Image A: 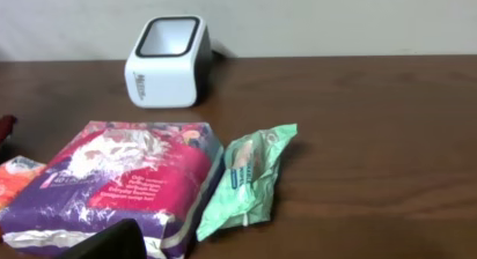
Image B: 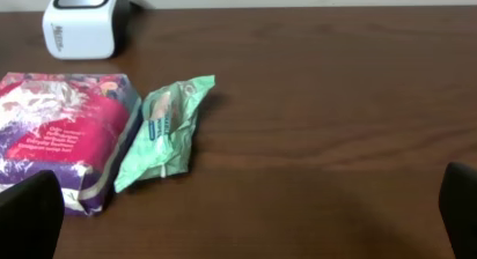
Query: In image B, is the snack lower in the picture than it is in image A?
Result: no
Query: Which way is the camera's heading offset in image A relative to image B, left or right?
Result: left
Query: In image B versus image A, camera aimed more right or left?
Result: right
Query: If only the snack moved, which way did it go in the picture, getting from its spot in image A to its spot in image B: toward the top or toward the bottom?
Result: toward the top
